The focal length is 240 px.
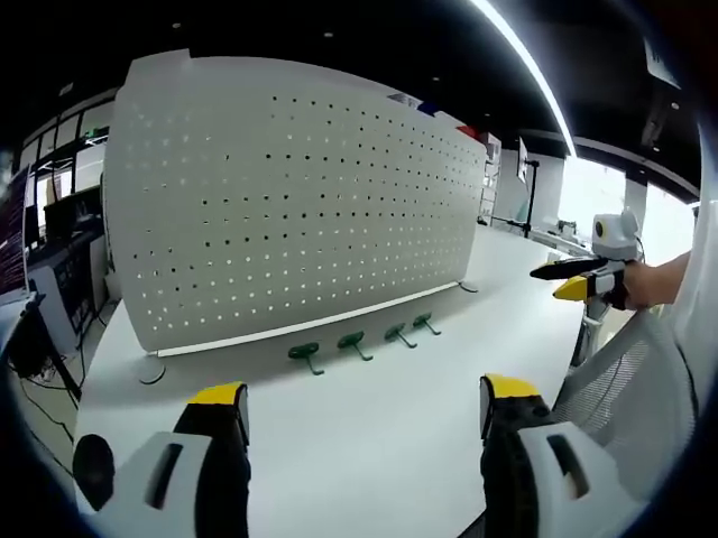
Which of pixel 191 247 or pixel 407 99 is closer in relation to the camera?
pixel 191 247

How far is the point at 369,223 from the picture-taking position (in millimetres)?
368

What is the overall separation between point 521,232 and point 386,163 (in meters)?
2.387

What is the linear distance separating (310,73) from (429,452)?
332.3cm

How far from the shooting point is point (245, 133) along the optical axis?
0.218 metres

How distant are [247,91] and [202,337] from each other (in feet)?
1.086

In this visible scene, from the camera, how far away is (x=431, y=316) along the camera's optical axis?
17.34 inches

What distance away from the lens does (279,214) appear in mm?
284

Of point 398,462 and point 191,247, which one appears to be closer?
point 398,462

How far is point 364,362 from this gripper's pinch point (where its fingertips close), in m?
0.202

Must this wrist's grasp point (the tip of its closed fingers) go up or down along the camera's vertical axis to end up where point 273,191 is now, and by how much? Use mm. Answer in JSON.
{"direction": "up", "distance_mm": 153}

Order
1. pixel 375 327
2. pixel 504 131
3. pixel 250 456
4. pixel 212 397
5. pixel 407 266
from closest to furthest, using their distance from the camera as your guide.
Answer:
pixel 212 397 → pixel 250 456 → pixel 375 327 → pixel 407 266 → pixel 504 131

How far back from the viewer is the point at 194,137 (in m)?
0.184

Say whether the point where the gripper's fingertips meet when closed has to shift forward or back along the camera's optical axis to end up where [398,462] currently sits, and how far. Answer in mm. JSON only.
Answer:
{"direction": "forward", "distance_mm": 50}

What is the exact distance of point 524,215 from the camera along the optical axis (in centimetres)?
181.5

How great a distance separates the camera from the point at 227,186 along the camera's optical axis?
9.15 inches

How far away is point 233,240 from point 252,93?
186 millimetres

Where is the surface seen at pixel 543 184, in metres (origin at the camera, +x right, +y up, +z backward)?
(3.904, 1.933, -3.723)

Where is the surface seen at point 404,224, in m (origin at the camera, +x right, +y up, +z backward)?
(0.075, 0.088, -0.410)

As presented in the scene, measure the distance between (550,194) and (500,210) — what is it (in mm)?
1269

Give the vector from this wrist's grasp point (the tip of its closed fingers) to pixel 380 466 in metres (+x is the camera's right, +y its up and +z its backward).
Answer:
(0.020, -0.132, -0.045)

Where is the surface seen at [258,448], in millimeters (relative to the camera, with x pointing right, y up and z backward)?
(-102, -172, -170)

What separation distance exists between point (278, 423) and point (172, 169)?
0.997ft

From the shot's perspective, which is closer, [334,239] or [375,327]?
[334,239]

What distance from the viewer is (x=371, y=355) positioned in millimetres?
324

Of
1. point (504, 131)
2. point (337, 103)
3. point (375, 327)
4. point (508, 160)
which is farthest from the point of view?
point (508, 160)

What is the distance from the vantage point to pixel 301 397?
243 millimetres
